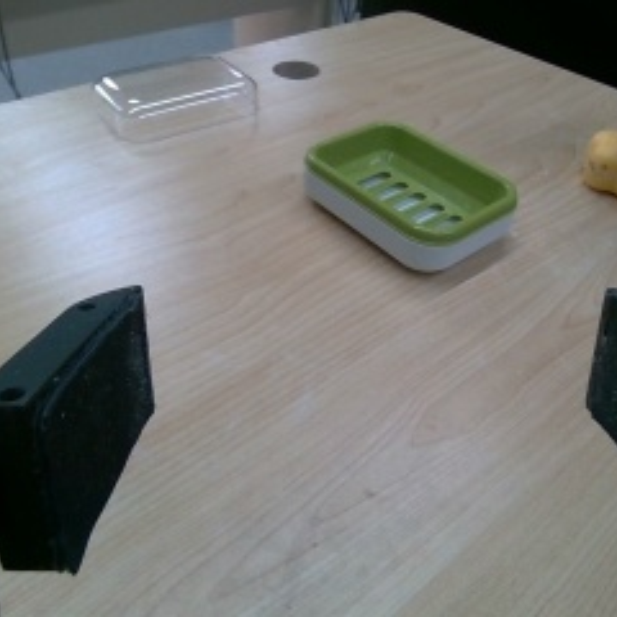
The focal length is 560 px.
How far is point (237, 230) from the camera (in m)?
0.38
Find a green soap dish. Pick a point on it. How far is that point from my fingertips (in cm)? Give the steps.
Where the fingertips would meet: at (363, 318), depth ~ 11.2 cm
Green soap dish: at (415, 196), depth ~ 39.6 cm
Forward = object depth - fingertip depth = 39.6 - 11.2 = 28.4 cm
Right of the fingertips ~ 6.2 cm
Down from the fingertips ~ -8.2 cm
Total distance = sqrt(forward**2 + right**2 + down**2) = sqrt(28.4**2 + 6.2**2 + (-8.2)**2) = 30.2 cm
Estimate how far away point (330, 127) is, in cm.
48.6
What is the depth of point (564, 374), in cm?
29.6
